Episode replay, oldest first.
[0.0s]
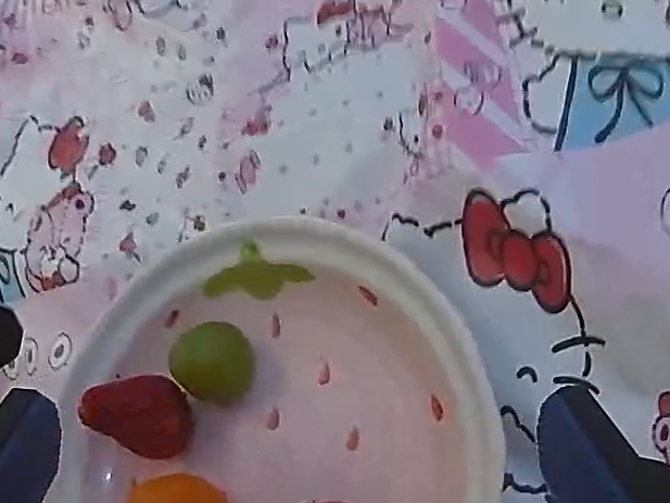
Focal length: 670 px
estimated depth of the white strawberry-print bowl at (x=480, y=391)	19.3 centimeters
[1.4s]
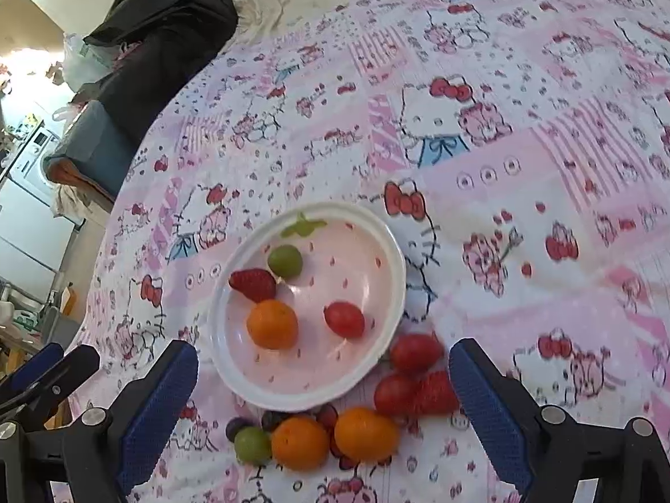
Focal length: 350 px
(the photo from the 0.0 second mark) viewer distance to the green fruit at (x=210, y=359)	25.7 centimeters
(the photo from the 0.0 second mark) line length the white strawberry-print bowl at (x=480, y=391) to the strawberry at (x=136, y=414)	13.5 centimeters
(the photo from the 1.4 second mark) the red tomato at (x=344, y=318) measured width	2.9 centimeters
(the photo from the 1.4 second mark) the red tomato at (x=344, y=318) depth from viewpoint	27.3 centimeters
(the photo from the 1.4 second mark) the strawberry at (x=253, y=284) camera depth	32.6 centimeters
